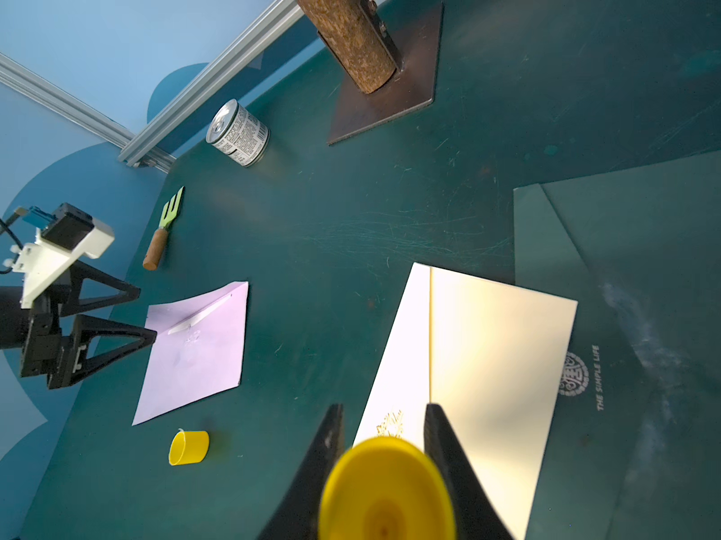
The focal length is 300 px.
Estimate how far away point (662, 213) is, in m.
0.17
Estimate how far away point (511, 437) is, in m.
0.17
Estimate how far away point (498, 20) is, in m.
0.30
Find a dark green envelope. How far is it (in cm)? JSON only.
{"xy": [691, 281], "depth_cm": 15.1}
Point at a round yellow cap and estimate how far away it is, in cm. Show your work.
Position in the image: (189, 447)
Opposite edges: (170, 446), (208, 450)
Size in the image = √((208 − 170)² + (450 − 446)²) = 38 px
Actual size ≈ 3.7 cm
Distance from the camera = focal length × actual size / size in the image = 300 × 3.7 / 38 = 29.2 cm
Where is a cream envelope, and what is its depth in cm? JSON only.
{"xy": [495, 364], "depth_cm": 18.6}
